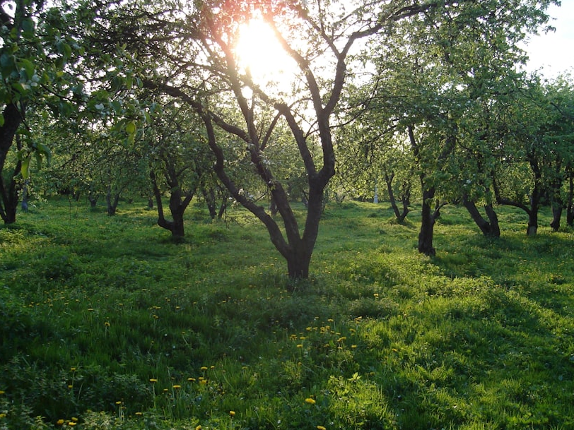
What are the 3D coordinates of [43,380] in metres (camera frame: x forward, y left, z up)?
(5.38, 3.06, -2.09)

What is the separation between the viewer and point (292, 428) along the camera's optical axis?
4.84 metres

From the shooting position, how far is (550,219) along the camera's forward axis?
36276mm

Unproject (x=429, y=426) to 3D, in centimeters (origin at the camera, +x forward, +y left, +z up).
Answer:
(516, -175, -260)

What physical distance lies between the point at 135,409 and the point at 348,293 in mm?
7125

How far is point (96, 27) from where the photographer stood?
9.35 metres

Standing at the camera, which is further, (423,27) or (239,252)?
(239,252)

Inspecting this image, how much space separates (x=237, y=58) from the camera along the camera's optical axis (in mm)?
11008

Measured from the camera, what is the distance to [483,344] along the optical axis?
25.7ft

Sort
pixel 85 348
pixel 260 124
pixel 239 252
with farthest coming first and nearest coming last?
pixel 239 252
pixel 260 124
pixel 85 348

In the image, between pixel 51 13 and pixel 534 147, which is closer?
pixel 51 13

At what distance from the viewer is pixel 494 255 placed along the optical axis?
17.9 meters

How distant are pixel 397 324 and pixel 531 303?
4.10 m

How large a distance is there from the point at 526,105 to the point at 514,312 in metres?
6.99

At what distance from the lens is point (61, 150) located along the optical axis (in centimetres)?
1242

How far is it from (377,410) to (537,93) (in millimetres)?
16401

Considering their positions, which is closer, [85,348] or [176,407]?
[176,407]

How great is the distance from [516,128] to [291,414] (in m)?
10.6

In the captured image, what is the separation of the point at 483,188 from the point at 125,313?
8.25m

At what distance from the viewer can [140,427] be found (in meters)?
4.43

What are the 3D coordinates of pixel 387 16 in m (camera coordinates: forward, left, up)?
(10.94, -2.58, 5.11)

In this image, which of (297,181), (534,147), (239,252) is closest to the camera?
(534,147)

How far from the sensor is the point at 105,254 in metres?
16.8
